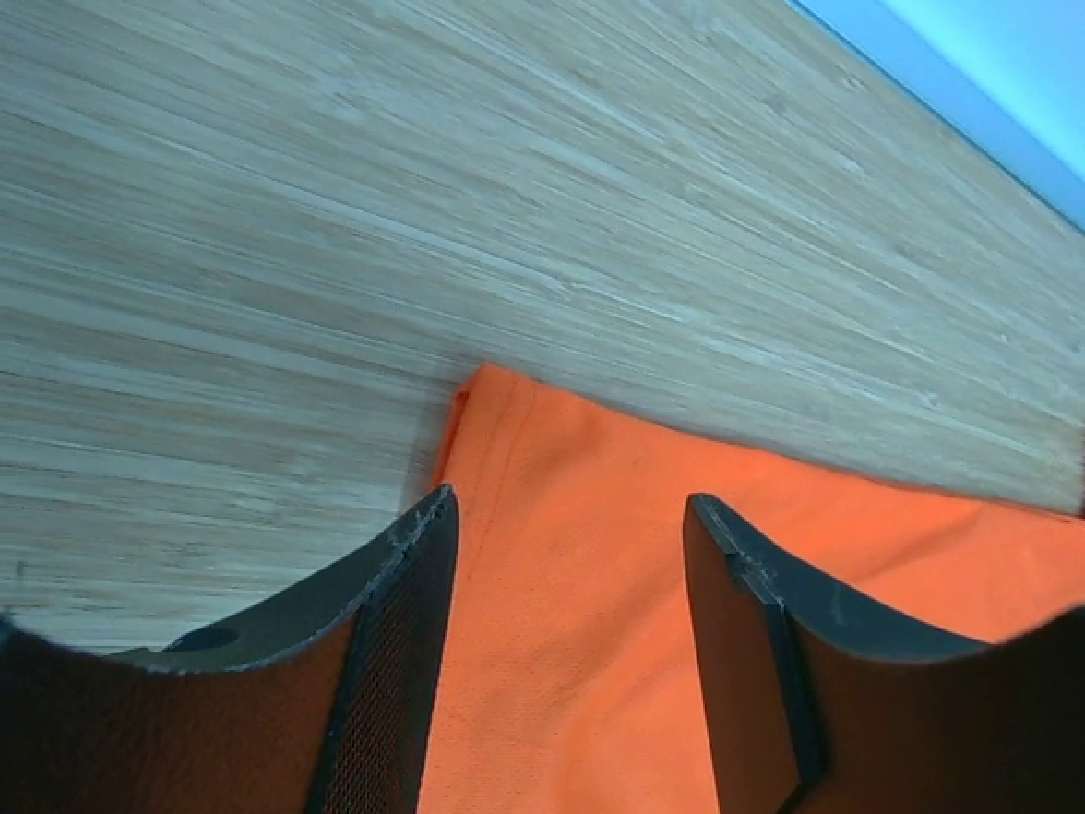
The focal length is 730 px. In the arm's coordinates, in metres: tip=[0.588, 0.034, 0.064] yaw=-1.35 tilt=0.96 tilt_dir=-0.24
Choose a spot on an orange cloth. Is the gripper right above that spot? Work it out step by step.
Orange cloth: at (567, 735)
Going straight down, the gripper lands at: (486, 480)
Gap right in the image ≈ 0.028 m
Gap up in the image ≈ -0.077 m
Image right, in the arm's axes = (cos(yaw), sin(yaw)) = (cos(-1.35), sin(-1.35)) = (0.219, -0.976)
Image up, in the arm's axes = (-sin(yaw), cos(yaw)) = (0.976, 0.219)
Move = gap right × image right + gap up × image up = 0.028 × (0.219, -0.976) + (-0.077) × (0.976, 0.219) = (-0.069, -0.044) m
Target = tip + move = (0.588, 0.034) + (-0.069, -0.044) = (0.519, -0.010) m
Distance to move = √((-0.069)² + (-0.044)²) = 0.082 m
Lined up (within 0.02 m)? 0.082 ≥ 0.02, so no
